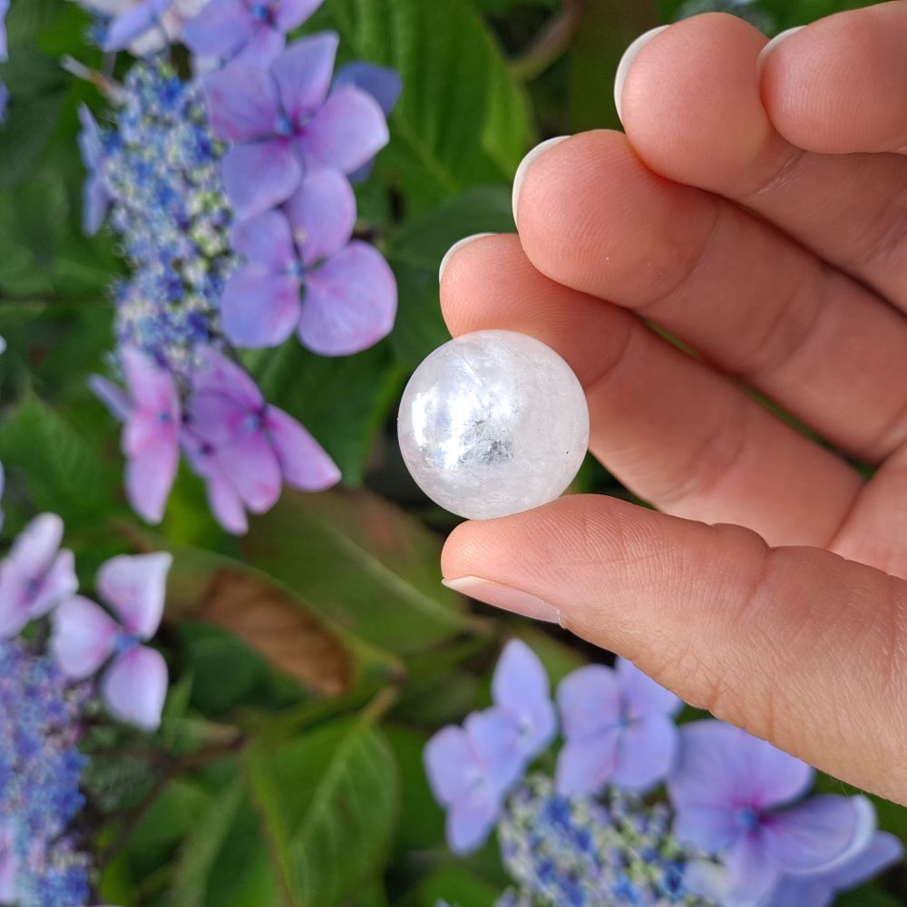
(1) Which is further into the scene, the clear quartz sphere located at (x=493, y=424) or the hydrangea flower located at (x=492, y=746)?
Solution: The hydrangea flower
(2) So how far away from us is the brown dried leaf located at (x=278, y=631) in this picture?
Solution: 254 millimeters
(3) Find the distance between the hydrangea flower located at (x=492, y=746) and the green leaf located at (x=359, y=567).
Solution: 50 millimeters
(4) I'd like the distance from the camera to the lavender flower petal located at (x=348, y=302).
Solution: 210 millimeters
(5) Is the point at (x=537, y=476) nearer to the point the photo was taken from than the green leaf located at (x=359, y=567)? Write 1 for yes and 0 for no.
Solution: 1
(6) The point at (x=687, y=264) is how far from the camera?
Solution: 204 millimeters
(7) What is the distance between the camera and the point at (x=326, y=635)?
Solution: 255 millimeters
